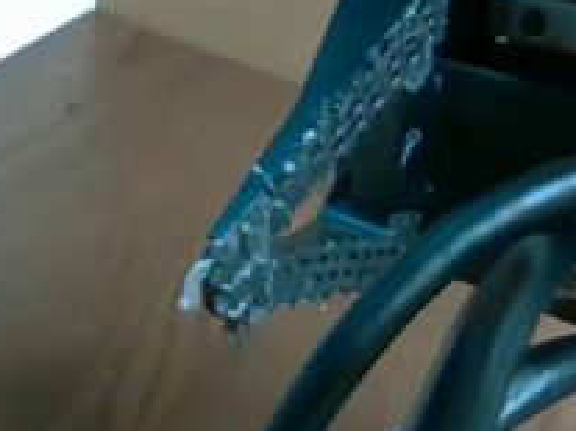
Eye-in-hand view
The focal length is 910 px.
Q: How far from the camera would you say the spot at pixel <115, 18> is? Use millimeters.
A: around 997 millimeters
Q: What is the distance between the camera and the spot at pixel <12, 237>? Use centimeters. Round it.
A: around 66 centimeters
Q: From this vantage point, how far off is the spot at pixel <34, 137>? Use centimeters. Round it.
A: around 77 centimeters
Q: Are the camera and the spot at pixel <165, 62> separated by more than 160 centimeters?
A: no
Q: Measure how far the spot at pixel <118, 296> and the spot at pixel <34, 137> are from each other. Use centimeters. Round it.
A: around 21 centimeters
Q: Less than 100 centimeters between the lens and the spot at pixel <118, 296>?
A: yes
